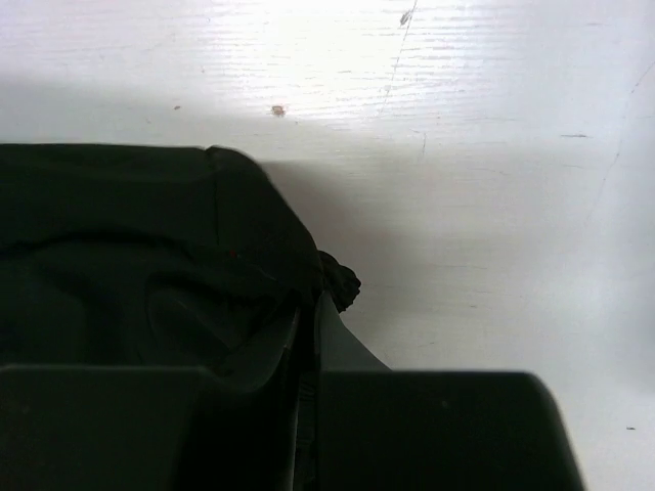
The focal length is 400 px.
Question: Say which is nearer to the lens: the point at [550, 260] or the point at [509, 21]. Tell me briefly.
Answer: The point at [509, 21] is closer.

Question: Say which is nearer to the lens: the point at [46, 285] or the point at [626, 122]. Tell me briefly.
Answer: The point at [626, 122] is closer.

Question: Find the depth of the point at [518, 183]. Answer in mm. Tell me briefly.
Answer: That's 197 millimetres.

